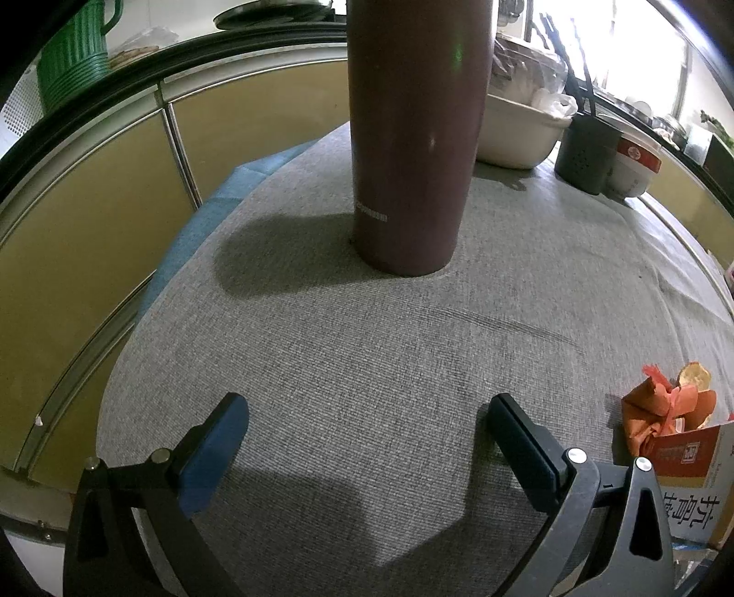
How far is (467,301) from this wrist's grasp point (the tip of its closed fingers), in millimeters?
69

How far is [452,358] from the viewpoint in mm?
123

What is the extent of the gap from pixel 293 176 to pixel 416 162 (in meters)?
0.15

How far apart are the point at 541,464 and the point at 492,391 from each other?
0.05 metres

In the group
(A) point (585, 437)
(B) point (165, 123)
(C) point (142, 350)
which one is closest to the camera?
(A) point (585, 437)

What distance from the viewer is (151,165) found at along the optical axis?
208mm

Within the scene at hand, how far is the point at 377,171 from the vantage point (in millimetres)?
116

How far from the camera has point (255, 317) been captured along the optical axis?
0.13 metres

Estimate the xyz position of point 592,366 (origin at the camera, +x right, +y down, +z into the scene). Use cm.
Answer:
(12.5, 2.9, 11.7)

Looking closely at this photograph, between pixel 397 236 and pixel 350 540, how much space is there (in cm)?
13.6

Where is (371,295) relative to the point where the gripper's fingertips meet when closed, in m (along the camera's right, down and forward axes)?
(0.003, -0.044, 0.013)

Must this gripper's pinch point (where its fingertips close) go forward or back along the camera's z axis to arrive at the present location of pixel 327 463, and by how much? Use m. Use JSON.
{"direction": "back", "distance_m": 0.035}

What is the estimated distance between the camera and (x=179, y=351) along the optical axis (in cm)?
12.0

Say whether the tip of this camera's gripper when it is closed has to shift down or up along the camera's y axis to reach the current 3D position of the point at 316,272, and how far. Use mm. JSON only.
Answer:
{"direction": "up", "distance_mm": 58}

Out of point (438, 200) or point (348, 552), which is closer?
point (348, 552)

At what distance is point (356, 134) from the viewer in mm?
109

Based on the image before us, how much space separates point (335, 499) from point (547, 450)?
75 mm

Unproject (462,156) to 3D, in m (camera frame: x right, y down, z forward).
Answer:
(0.041, -0.068, 0.102)

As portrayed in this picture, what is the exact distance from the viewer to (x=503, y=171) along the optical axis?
0.817 feet

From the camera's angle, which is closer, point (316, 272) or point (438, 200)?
point (438, 200)

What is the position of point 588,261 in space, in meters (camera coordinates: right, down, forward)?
(0.175, -0.042, 0.168)

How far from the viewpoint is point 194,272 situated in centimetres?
15.1

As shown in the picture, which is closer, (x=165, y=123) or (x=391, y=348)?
(x=391, y=348)

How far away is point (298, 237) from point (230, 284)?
0.171 feet

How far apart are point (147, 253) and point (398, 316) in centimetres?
31.6

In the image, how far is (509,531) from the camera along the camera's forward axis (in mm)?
76

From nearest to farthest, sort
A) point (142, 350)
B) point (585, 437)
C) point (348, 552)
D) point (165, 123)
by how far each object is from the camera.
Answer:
point (348, 552) → point (585, 437) → point (142, 350) → point (165, 123)
